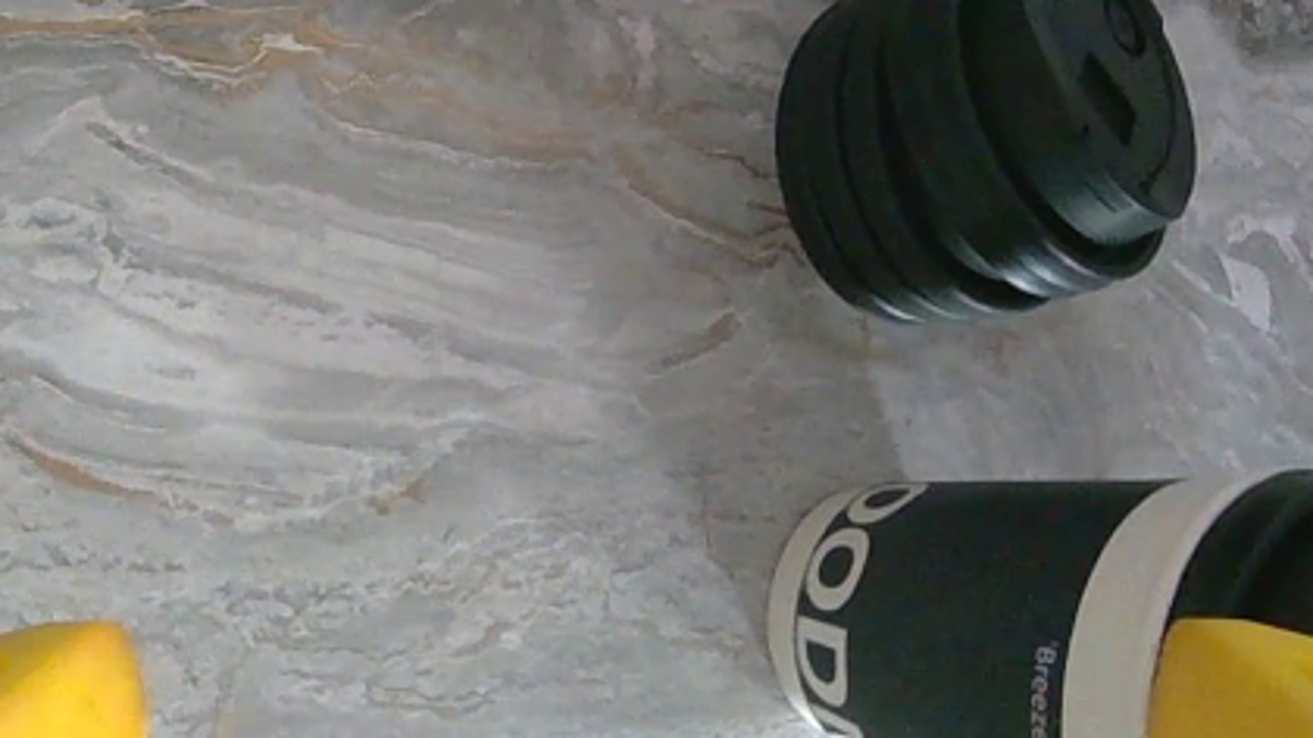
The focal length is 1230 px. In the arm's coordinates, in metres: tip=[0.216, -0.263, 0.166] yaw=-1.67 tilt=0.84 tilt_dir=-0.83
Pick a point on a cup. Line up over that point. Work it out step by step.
Cup: at (989, 655)
Going straight down, the gripper lands at: (138, 533)
Error right in the picture ~ 0.132 m
Error up in the picture ~ -0.023 m
Picture right, in the arm's axes = (cos(yaw), sin(yaw)) = (cos(-1.67), sin(-1.67)) = (-0.099, -0.995)
Picture up, in the arm's axes = (-sin(yaw), cos(yaw)) = (0.995, -0.099)
Move = error right * picture right + error up * picture up = 0.132 * (-0.099, -0.995) + (-0.023) * (0.995, -0.099) = (-0.036, -0.129) m
Target = tip + move = (0.216, -0.263) + (-0.036, -0.129) = (0.180, -0.392) m
Length of the move = sqrt((-0.036)**2 + (-0.129)**2) = 0.134 m
Lined up before moving (within 0.02 m)? 0.134 >= 0.02, so no
